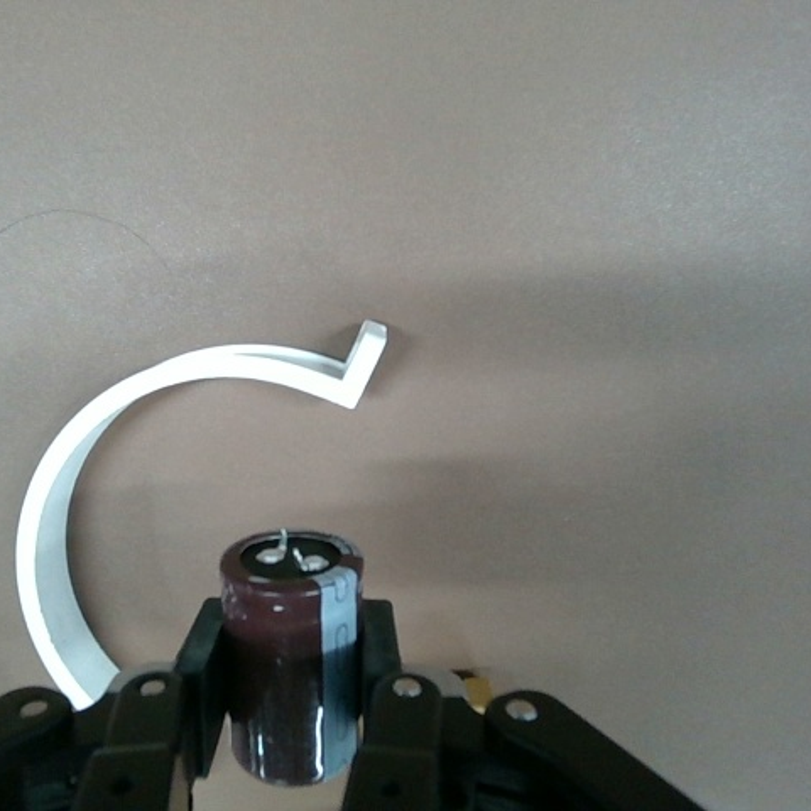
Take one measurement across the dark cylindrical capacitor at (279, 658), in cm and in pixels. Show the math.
True size ≈ 2.8 cm
Opposite edges: (227, 658), (360, 658)
Apparent size = 360 − 227 = 133 px
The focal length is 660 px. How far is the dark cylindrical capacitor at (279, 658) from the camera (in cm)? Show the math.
Depth = focal length × true size / apparent size = 660 × 2.8 / 133 = 13.9 cm
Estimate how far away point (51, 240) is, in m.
0.230
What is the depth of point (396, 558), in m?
0.249
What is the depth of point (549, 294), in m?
0.228
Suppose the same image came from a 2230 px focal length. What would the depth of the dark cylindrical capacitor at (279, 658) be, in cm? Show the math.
Depth = focal length × true size / apparent size = 2230 × 2.8 / 133 = 46.9 cm
